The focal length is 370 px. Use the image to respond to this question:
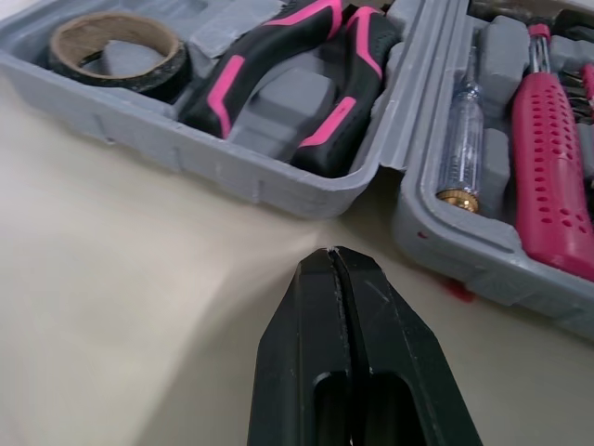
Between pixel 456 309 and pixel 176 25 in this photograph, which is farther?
pixel 176 25

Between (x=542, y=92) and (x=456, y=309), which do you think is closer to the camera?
(x=456, y=309)

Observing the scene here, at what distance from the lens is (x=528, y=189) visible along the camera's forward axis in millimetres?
112

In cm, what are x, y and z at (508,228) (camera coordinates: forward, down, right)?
(9.4, 0.2, 5.4)

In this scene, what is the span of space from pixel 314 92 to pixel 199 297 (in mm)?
79

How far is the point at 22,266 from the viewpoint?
89mm

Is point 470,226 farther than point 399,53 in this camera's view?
No

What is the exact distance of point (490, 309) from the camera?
0.326 ft

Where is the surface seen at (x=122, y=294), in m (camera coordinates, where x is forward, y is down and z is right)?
(0.089, 0.018, -0.044)

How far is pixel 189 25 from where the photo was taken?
5.56 inches

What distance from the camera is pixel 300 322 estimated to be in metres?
0.065

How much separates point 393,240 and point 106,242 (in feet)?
0.260

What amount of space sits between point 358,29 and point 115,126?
96 mm

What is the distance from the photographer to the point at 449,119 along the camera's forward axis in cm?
12.9

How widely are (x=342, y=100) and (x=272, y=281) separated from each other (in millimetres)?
61

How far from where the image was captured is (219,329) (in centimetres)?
8.7

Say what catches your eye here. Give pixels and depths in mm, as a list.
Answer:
- open tool case (224, 157): 97 mm

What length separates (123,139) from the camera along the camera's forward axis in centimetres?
10.8
